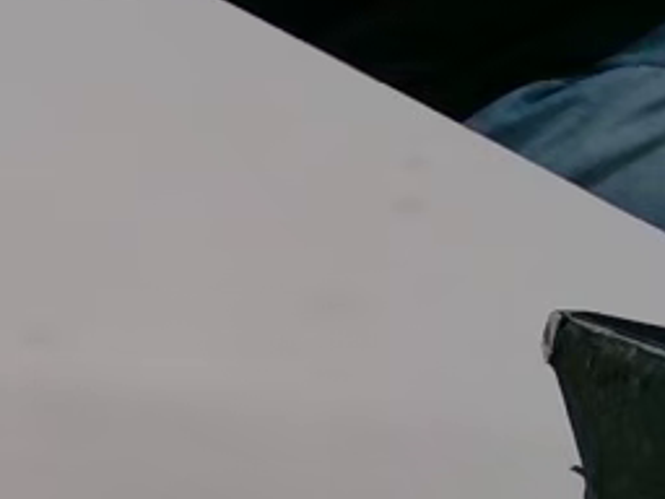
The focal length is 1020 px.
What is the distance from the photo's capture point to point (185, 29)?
29.7cm

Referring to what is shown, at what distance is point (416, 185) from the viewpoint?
235mm

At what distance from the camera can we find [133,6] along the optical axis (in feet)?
1.016

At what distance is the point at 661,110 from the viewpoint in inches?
26.81

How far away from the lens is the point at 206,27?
30.0 cm

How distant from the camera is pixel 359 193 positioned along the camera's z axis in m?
0.229

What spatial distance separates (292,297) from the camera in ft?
0.640

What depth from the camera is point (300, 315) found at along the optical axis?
0.626 ft
